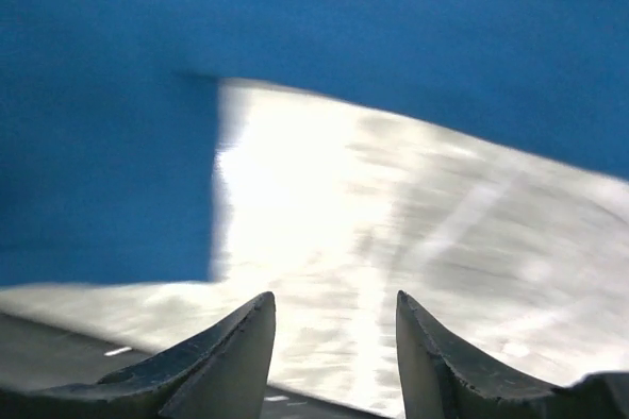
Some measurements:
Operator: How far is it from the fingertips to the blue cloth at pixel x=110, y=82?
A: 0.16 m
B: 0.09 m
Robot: A
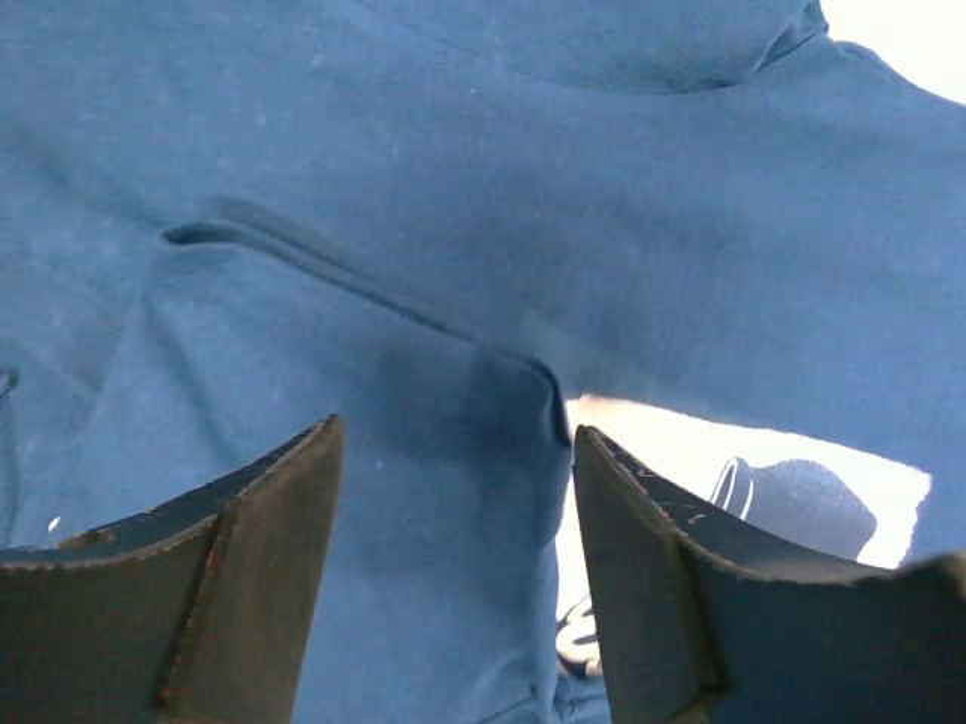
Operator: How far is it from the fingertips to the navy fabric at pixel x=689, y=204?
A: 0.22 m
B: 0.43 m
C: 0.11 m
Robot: C
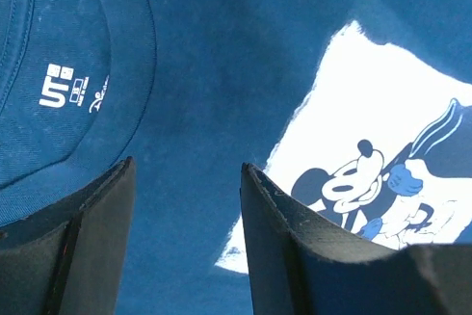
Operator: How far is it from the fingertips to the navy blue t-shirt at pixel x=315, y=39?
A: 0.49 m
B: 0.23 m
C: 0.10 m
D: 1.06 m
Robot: C
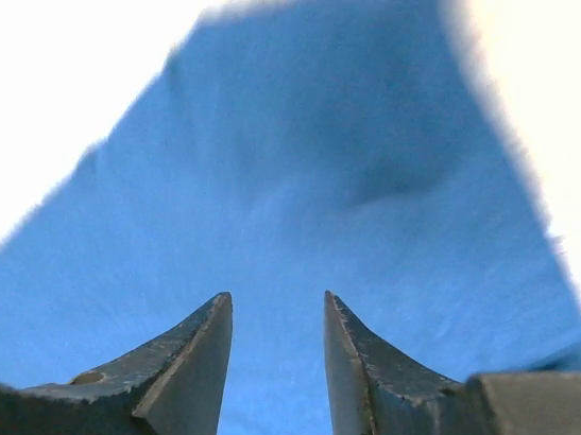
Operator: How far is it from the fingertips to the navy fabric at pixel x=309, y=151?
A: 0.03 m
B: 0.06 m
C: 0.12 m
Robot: B
